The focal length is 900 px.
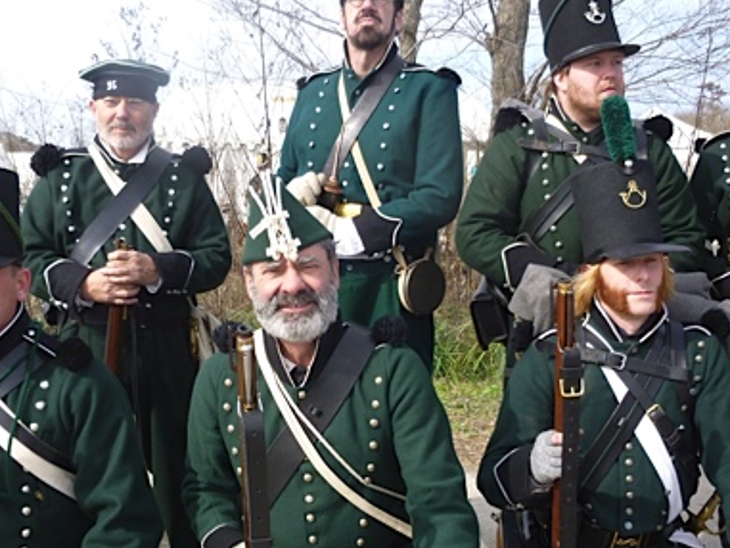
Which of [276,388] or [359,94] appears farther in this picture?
[359,94]

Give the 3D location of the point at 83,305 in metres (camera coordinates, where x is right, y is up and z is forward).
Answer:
(-1.17, -0.13, 3.69)

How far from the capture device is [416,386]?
2833 mm

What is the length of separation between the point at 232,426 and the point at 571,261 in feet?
5.37

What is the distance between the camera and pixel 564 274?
3.53 m

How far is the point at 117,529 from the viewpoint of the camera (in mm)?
2689

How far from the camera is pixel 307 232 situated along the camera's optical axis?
282cm

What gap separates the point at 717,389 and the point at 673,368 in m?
0.16

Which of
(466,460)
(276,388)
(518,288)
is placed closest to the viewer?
(276,388)

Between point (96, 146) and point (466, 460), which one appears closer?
point (96, 146)

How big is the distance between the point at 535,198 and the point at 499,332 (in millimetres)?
667

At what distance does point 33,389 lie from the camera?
278 centimetres

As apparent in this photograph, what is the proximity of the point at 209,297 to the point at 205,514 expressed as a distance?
19.8 ft

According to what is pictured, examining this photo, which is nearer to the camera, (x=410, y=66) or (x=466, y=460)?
(x=410, y=66)

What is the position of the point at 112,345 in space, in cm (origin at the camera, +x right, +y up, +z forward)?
(-104, -30, 368)

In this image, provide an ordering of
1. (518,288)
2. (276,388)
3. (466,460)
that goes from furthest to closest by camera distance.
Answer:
(466,460) > (518,288) > (276,388)

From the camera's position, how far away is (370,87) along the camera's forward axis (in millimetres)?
4049

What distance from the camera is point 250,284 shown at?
2.92 metres

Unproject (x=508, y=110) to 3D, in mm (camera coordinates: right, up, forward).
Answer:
(632, 720, 3973)

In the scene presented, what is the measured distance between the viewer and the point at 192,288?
3.89 meters

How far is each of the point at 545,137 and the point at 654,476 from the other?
152 centimetres

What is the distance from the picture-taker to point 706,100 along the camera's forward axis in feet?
28.9

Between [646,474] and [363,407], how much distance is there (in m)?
1.00
